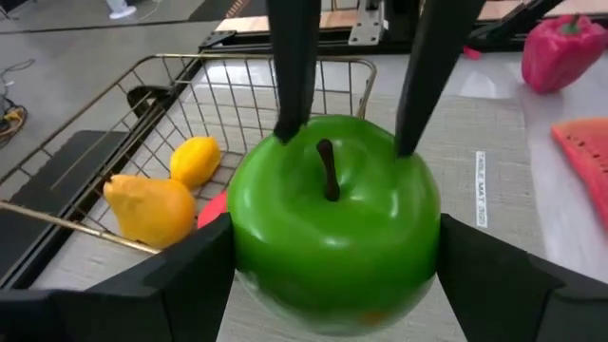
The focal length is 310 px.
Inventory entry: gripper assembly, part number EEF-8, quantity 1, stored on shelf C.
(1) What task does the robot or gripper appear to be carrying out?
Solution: Picking up or placing fruit
(2) Is the green apple at <332, 220> or the pear at <150, 209> the nearer one?
Solution: It's the green apple.
(3) Find the depth of the spot at pixel <61, 22>. Report lengths in metres.
Solution: The spot at pixel <61, 22> sits about 3.424 meters away.
(4) Is the spot at pixel <423, 151> nearer than 0.9 meters to the camera or not?
Solution: Yes
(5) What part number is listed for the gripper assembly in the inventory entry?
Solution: The gripper assembly's part number is EEF-8.
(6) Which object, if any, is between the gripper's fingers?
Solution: A green apple
(7) Compare the depth of the spot at pixel <317, 308> and the lemon at <196, 159>; which is closer to the camera?
Solution: Should be the spot at pixel <317, 308>.
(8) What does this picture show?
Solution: A gripper with dark fingers is around a green apple above a table, with a wire basket of fruit and other produce nearby.
